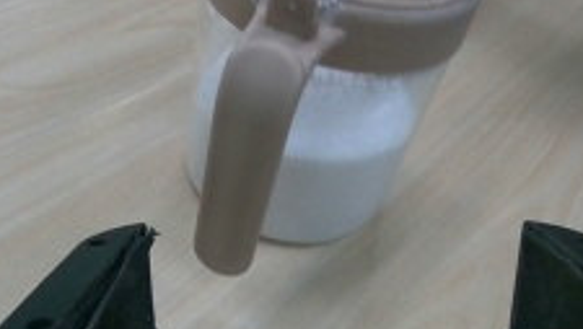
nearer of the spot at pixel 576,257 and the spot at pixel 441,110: the spot at pixel 576,257
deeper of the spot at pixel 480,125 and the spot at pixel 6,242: the spot at pixel 480,125
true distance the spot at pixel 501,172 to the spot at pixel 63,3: 22.1 cm
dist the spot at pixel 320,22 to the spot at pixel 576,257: 7.0 cm
